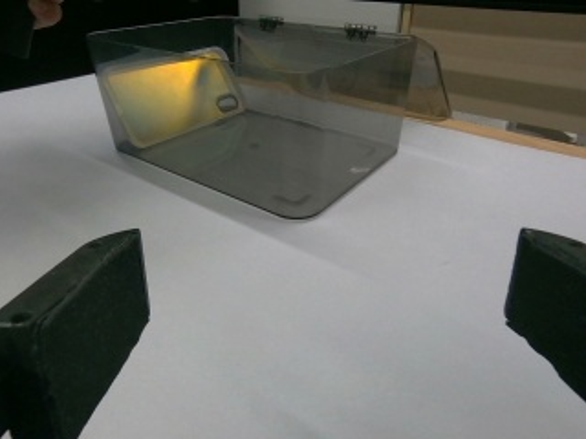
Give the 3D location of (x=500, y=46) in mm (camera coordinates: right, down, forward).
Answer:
(654, -545, 1247)

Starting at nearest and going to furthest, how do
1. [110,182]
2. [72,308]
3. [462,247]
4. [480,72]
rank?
[72,308]
[462,247]
[110,182]
[480,72]

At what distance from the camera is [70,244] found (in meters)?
0.25

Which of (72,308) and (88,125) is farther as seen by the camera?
(88,125)

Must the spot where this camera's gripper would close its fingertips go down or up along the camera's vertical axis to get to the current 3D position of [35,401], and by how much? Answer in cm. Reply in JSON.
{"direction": "down", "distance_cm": 1.8}

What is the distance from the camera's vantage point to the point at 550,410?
0.519 feet

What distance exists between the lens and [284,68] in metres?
0.41

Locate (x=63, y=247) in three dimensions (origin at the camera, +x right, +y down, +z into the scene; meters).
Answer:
(-0.143, 0.018, 0.245)

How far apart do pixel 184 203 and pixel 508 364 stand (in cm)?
22.2

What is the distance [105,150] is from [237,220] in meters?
0.18

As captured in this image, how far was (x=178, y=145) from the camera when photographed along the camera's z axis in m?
0.30

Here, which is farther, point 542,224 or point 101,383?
point 542,224

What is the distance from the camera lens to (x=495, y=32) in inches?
48.65

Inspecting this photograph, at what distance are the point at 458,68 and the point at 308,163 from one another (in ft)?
4.36

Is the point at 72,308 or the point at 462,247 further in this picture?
the point at 462,247

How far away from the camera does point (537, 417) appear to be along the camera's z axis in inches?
6.13

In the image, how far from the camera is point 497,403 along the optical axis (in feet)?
0.53

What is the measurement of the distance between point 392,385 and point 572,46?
135.8cm

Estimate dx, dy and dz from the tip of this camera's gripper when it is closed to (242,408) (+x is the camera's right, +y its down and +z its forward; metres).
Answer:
(-0.029, 0.067, 0.045)

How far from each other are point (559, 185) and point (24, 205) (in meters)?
0.41

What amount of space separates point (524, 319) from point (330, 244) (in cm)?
16.3

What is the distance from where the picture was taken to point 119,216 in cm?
27.4

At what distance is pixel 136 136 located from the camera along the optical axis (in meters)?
0.34

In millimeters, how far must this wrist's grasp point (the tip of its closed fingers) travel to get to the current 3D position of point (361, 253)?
135

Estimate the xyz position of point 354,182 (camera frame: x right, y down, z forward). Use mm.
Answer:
(47, -29, 307)

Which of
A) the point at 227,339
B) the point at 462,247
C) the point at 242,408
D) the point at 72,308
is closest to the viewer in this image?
the point at 72,308

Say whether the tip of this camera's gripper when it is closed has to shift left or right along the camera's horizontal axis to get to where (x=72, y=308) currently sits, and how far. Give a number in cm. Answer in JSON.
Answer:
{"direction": "left", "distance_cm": 4.4}
